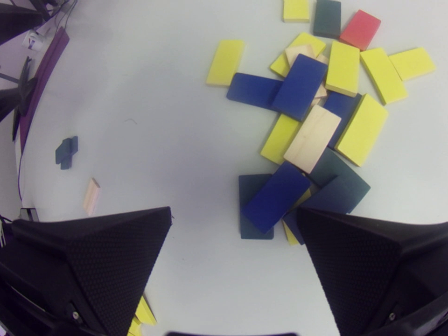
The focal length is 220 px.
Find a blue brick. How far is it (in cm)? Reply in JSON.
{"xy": [275, 196], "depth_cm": 12.4}
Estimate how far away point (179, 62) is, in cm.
17.6
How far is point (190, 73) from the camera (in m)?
0.170
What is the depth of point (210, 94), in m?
0.159
